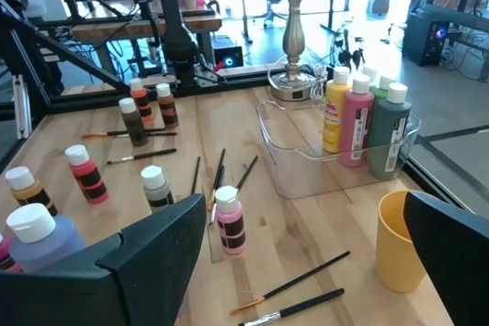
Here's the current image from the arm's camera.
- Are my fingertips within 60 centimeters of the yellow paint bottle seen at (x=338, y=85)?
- Yes.
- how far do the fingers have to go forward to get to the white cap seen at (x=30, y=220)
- I'd say 11.7 centimeters.
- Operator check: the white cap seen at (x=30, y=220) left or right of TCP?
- Pretty sure it's left.
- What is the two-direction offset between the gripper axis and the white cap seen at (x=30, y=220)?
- Shift 22.2 centimeters to the left and 8.0 centimeters down.
